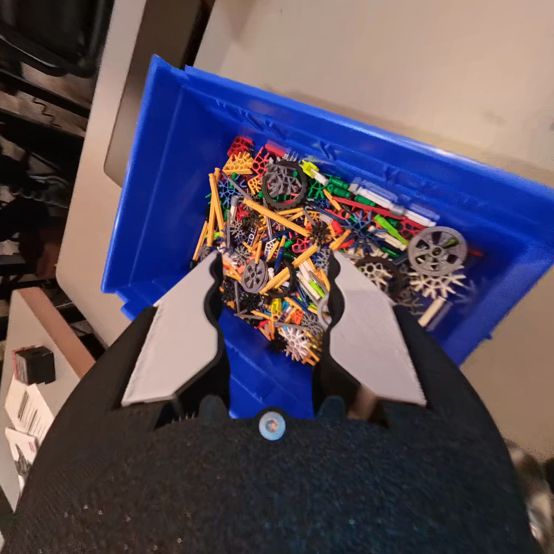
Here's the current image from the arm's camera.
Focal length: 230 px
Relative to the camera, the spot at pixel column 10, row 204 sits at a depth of 1491 millimeters.
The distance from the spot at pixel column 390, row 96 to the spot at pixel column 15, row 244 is 2686 millimeters.
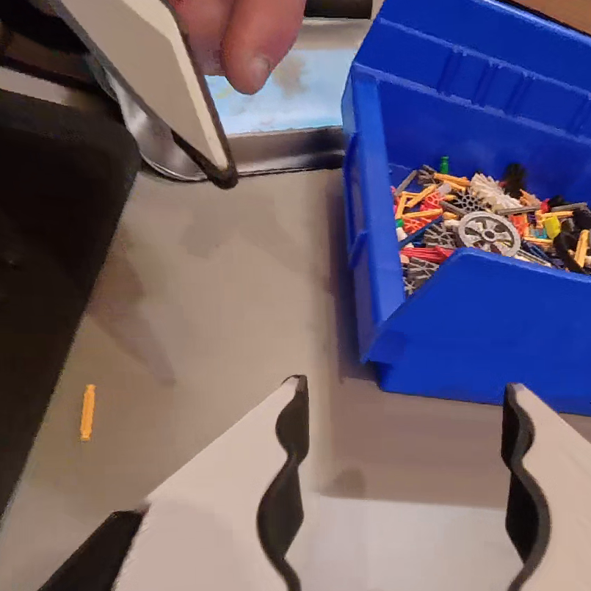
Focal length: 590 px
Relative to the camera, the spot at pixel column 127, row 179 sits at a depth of 341 millimeters.
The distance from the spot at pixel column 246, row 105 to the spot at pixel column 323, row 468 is 230 millimeters.
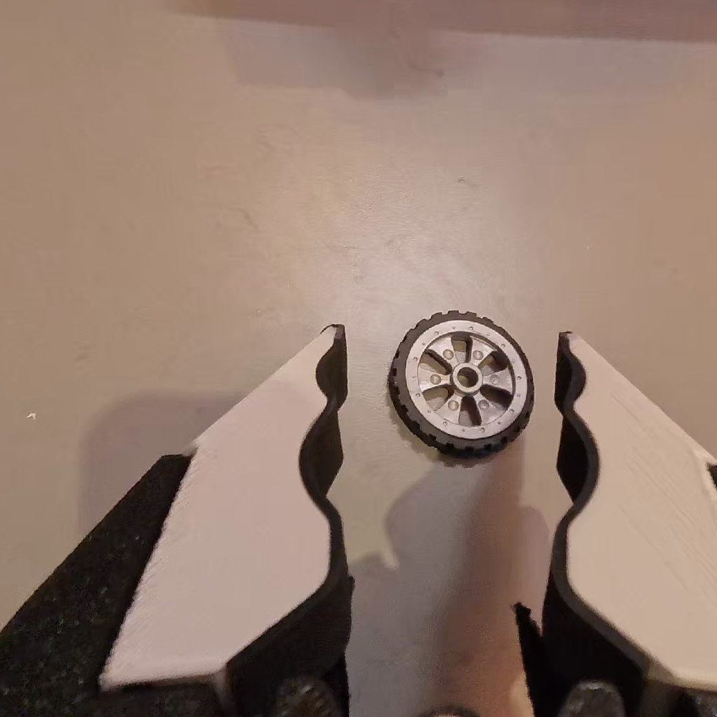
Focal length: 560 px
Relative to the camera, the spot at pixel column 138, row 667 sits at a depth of 65 millimeters.
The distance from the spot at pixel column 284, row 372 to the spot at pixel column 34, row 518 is 75 millimeters.
